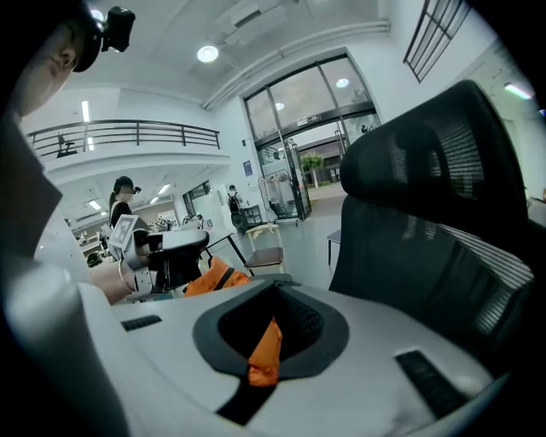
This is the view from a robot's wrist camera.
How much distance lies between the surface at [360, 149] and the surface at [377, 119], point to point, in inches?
About 140.9 in.
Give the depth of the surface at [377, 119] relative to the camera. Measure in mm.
About 2094 mm.
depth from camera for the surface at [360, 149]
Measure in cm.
About 23.3 cm.
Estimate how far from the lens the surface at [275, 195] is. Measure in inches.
About 136.6 in.
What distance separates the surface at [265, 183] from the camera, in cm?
About 344.3 cm.
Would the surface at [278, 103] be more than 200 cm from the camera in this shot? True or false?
True.
